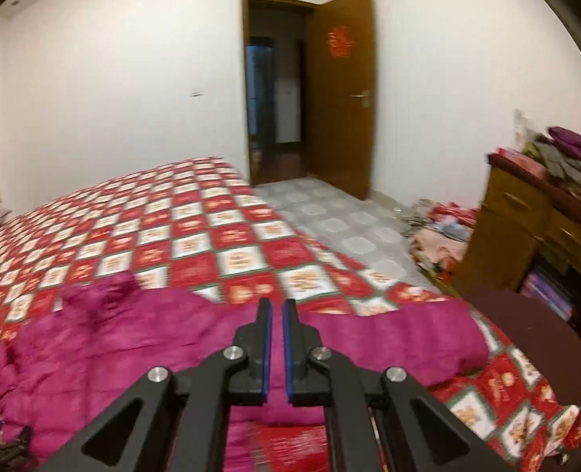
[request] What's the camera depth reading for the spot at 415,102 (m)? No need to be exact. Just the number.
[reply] 1.4
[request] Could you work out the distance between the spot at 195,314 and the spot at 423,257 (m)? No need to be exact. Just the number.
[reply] 1.3
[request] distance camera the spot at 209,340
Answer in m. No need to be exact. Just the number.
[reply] 0.3
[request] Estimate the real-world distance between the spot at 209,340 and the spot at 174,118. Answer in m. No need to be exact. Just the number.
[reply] 2.0
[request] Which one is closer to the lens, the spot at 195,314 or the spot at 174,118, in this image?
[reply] spot at 195,314
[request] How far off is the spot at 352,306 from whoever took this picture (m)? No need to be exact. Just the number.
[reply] 0.4
